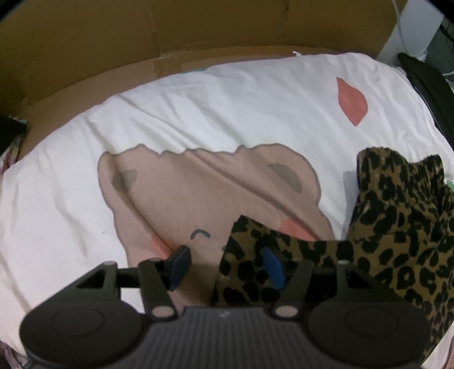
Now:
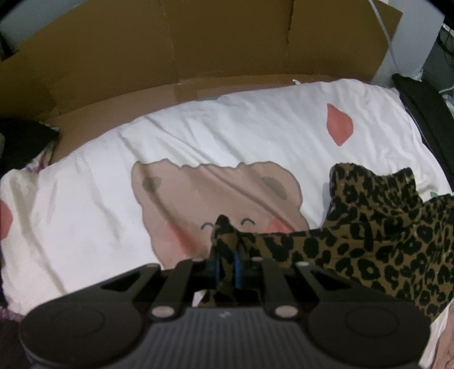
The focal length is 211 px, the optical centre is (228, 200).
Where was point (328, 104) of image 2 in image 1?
[337, 78]
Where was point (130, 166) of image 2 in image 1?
[97, 159]
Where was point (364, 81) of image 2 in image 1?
[371, 57]
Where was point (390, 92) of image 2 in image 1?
[397, 71]
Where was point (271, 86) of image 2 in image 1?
[269, 57]
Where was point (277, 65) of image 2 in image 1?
[275, 35]
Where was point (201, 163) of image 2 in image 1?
[187, 148]
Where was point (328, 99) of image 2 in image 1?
[336, 73]
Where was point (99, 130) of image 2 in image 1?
[67, 118]
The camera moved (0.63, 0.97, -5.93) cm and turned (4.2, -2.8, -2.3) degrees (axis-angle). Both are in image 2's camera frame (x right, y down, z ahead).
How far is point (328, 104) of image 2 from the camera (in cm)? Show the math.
Match in image 1: (337, 78)
Lens distortion: too large to triangulate
Depth by eye ≈ 30.1 cm
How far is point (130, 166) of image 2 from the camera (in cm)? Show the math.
Match in image 1: (97, 159)
Lens distortion: too large to triangulate
Depth by eye ≈ 24.0 cm
